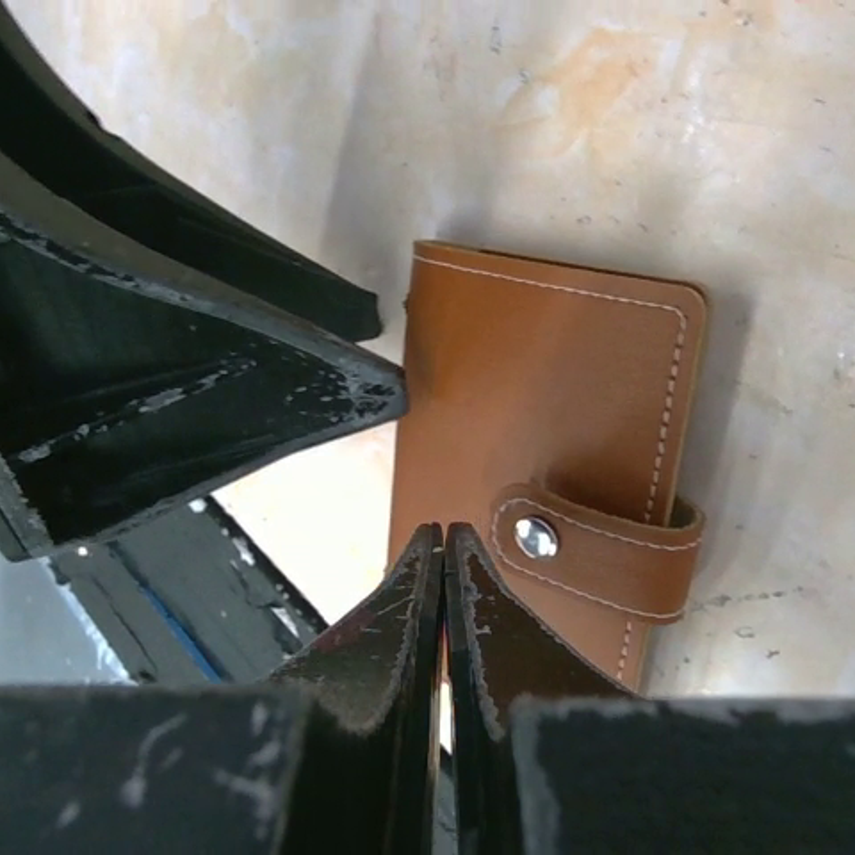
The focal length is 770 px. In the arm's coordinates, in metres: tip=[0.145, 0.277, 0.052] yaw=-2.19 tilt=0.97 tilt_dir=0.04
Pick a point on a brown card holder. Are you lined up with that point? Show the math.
Brown card holder: pixel (553, 348)
Spot straight below the gripper: (566, 501)
Offset right in the image ≈ 0.009 m
Offset up in the image ≈ 0.036 m
Image right, in the arm's axes = (cos(yaw), sin(yaw)) = (cos(-2.19), sin(-2.19)) = (-0.580, -0.814)
Image up, in the arm's axes = (-sin(yaw), cos(yaw)) = (0.814, -0.580)
Move = offset right × image right + offset up × image up = 0.009 × (-0.580, -0.814) + 0.036 × (0.814, -0.580) = (0.024, -0.028) m
Target = tip + move = (0.145, 0.277) + (0.024, -0.028) = (0.169, 0.249) m
Distance to move = √(0.024² + (-0.028)²) = 0.037 m
Lined up (within 0.02 m)? 0.037 ≥ 0.02, so no
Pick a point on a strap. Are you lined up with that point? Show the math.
Strap: pixel (620, 561)
Spot straight below the gripper: (566, 501)
Offset right in the image ≈ 0.026 m
Offset up in the image ≈ -0.004 m
Image right, in the arm's axes = (cos(yaw), sin(yaw)) = (cos(-2.19), sin(-2.19)) = (-0.580, -0.814)
Image up, in the arm's axes = (-sin(yaw), cos(yaw)) = (0.814, -0.580)
Move = offset right × image right + offset up × image up = 0.026 × (-0.580, -0.814) + (-0.004) × (0.814, -0.580) = (-0.018, -0.019) m
Target = tip + move = (0.145, 0.277) + (-0.018, -0.019) = (0.127, 0.258) m
Distance to move = √((-0.018)² + (-0.019)²) = 0.026 m
Lined up (within 0.02 m)? 0.026 ≥ 0.02, so no
